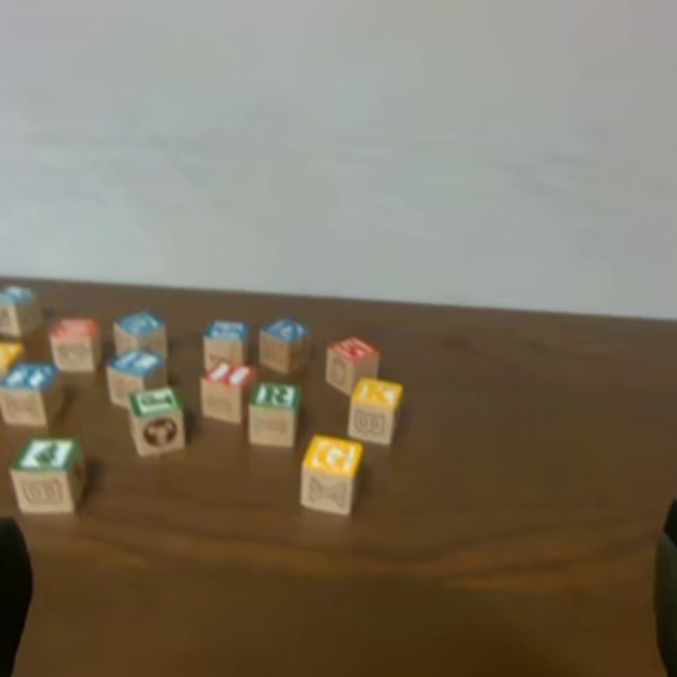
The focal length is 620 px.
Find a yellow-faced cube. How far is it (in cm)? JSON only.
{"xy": [333, 456], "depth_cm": 35.6}
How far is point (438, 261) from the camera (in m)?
0.61
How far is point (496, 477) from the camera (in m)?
0.39
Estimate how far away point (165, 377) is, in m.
0.45
